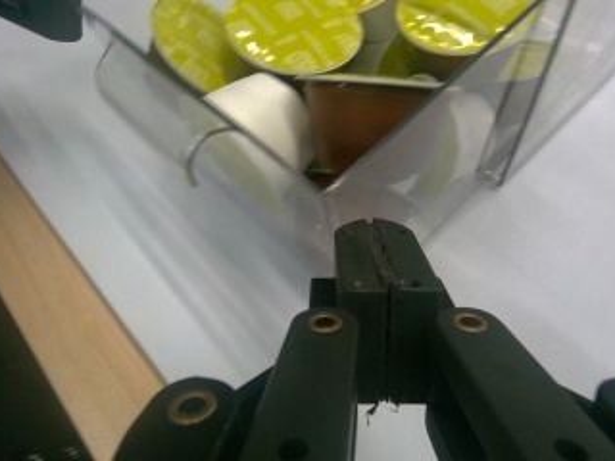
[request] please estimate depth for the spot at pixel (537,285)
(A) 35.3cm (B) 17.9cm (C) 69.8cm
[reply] B
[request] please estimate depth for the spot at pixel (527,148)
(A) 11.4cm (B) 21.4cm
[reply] B
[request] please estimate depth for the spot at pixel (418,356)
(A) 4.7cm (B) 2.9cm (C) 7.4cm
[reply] C
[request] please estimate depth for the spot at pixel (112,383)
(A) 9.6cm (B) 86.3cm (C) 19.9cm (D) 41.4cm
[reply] C
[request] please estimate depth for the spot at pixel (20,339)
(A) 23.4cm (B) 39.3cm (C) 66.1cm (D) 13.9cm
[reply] A
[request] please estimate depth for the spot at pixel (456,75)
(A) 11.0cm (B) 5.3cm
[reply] A
